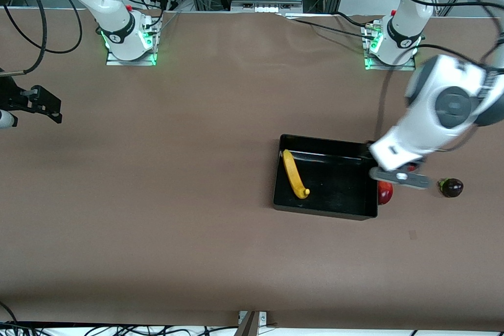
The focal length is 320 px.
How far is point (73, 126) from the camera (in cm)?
117.4
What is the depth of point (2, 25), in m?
1.318
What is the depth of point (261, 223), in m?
1.060
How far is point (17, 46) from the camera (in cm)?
128.7
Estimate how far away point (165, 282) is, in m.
0.999
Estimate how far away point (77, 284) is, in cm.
99.7
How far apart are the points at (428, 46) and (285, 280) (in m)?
1.072
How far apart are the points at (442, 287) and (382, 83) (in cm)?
74.7
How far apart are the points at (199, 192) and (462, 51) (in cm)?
117.2
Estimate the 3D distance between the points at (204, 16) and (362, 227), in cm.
104.7
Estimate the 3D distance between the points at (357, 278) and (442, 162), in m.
0.514
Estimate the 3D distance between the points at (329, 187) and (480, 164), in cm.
54.5
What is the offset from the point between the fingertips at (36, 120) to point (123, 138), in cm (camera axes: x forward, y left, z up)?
48.6, 2.4, 1.6
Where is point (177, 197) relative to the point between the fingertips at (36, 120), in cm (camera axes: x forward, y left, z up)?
41.8, -19.0, -19.0
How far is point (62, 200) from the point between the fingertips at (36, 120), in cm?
50.0
